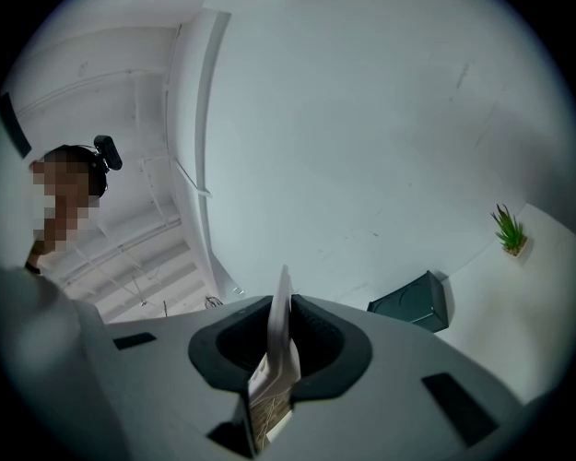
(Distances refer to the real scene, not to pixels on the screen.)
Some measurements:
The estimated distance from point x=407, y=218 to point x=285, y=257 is 57.9 cm.
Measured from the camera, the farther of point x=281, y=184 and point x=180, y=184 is point x=180, y=184.
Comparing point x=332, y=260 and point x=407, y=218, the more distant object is point x=332, y=260.
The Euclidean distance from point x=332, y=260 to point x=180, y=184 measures 197.0 cm.
